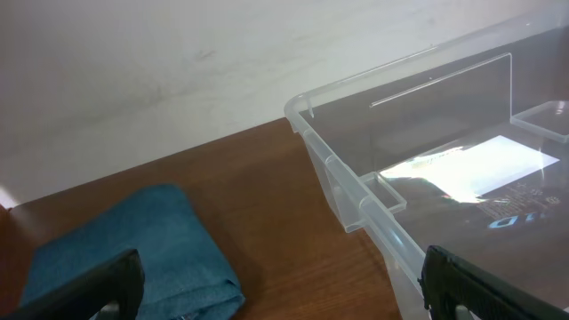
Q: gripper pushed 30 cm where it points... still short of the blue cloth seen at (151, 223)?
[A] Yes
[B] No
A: B
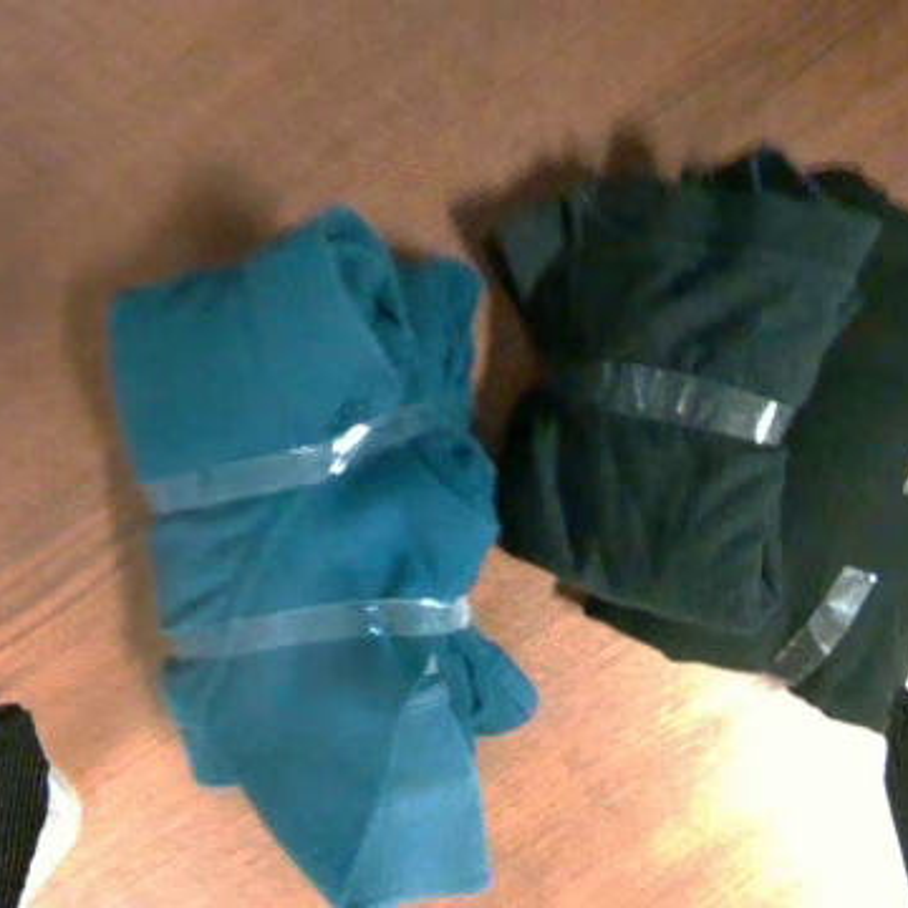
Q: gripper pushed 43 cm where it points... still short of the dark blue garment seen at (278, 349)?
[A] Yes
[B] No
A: B
